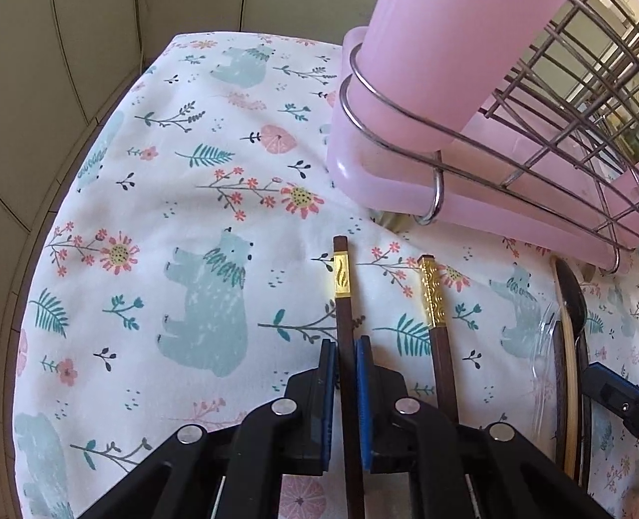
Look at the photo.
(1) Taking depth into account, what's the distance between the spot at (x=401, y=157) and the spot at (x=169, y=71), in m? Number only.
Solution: 0.175
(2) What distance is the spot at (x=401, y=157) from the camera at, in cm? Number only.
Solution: 13.0
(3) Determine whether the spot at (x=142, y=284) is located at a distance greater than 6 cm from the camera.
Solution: yes
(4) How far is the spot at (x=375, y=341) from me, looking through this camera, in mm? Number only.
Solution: 131
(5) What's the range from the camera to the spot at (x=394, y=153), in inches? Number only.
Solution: 5.0
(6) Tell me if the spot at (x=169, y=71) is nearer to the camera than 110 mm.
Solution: no
